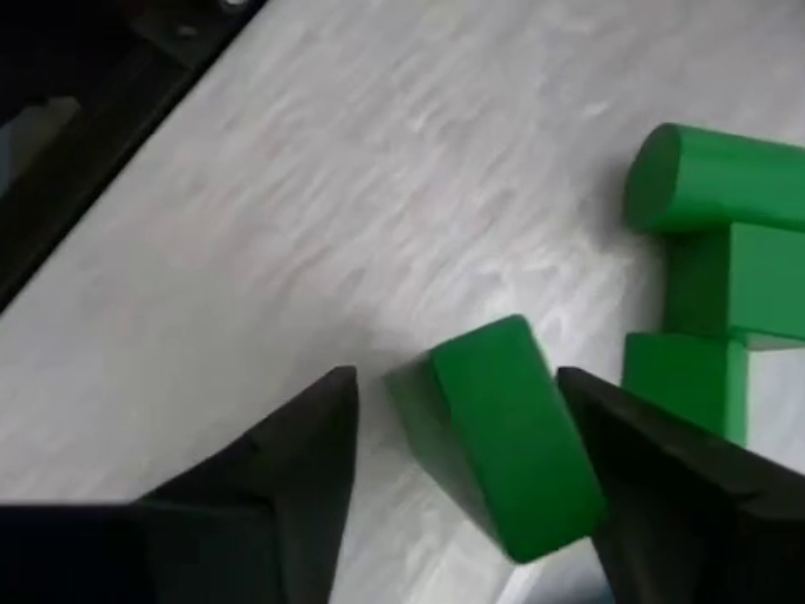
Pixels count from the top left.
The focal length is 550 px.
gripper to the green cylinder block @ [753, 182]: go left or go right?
Right, as far as I can tell.
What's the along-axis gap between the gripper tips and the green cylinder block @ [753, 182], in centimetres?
About 5.4 cm.
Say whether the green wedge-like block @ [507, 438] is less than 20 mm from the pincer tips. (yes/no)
No.
